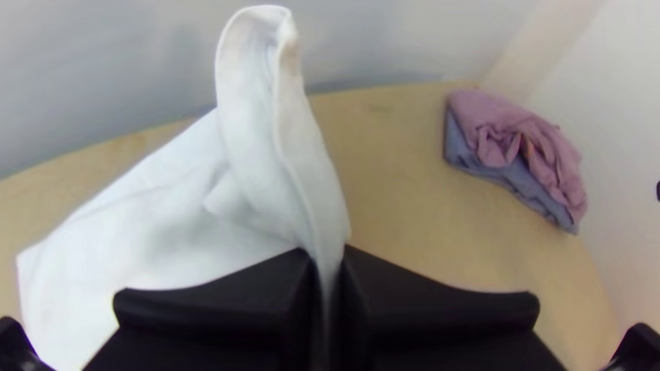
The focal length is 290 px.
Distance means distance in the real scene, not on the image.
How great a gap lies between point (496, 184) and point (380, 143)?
0.641 ft

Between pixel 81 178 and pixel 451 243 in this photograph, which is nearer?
pixel 81 178

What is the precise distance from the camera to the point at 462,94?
0.395 meters

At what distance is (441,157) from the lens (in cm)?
37.4

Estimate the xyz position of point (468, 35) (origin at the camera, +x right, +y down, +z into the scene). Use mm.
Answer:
(299, -317, 513)

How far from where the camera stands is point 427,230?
306 mm

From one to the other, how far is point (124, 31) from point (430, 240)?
378mm

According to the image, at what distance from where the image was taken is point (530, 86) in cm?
92.5

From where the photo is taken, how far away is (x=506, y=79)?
0.837 metres

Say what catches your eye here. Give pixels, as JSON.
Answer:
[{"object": "t-shirt", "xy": [273, 135]}]

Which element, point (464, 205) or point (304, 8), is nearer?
point (304, 8)

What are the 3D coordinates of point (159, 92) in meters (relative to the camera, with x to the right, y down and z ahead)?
(-0.191, -0.103, 0.276)

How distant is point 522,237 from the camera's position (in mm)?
348

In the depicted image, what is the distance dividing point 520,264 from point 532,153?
0.151m

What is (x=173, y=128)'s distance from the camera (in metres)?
0.276

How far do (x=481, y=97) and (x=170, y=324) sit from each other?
0.448m

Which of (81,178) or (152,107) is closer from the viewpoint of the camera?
(81,178)

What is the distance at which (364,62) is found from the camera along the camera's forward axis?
0.429 m
